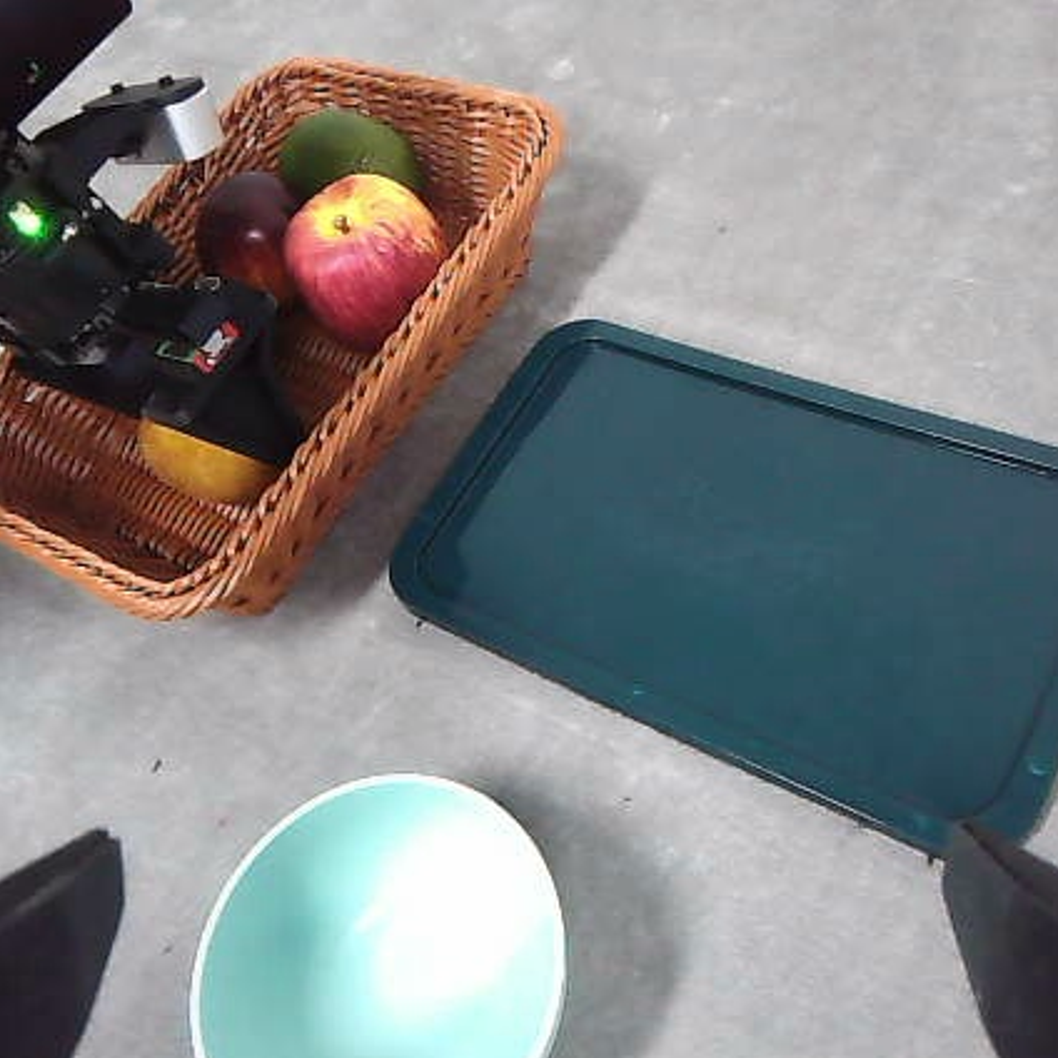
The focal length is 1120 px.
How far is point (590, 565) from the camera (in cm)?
45.6
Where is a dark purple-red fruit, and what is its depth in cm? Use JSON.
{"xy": [245, 230], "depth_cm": 52.2}
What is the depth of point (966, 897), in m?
0.115
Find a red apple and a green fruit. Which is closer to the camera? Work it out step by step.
Red apple: at (365, 250), depth ~ 48.1 cm
Green fruit: at (348, 150), depth ~ 53.7 cm
Compare the depths: 48.1 < 53.7
Closer to the camera: red apple
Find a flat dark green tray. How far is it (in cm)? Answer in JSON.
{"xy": [792, 572], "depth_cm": 43.1}
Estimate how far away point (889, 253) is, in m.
0.500
